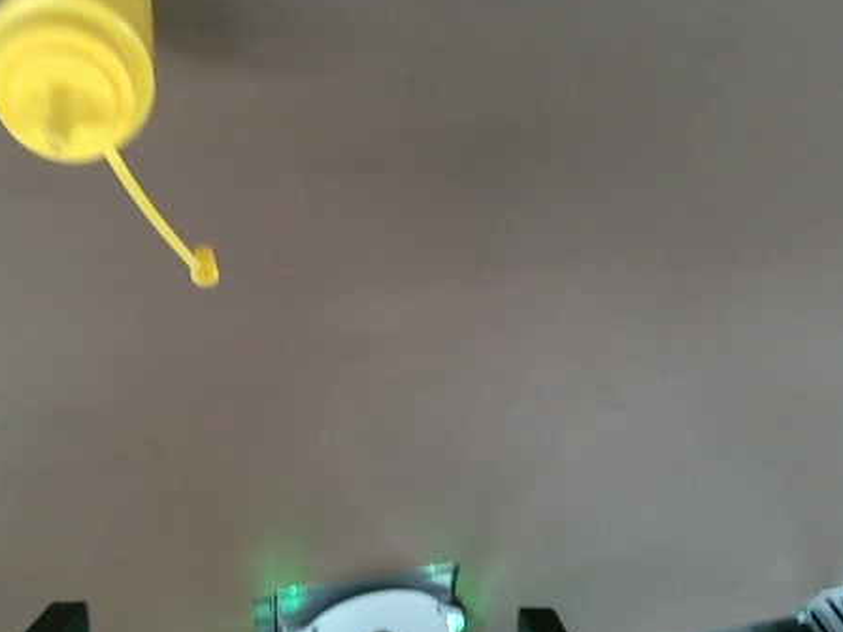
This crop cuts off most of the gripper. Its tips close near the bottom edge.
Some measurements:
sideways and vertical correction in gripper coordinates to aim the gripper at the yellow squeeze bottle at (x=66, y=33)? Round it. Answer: Left: 0.07 m; up: 0.14 m.
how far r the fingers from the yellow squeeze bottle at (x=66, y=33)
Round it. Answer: 0.17 m.
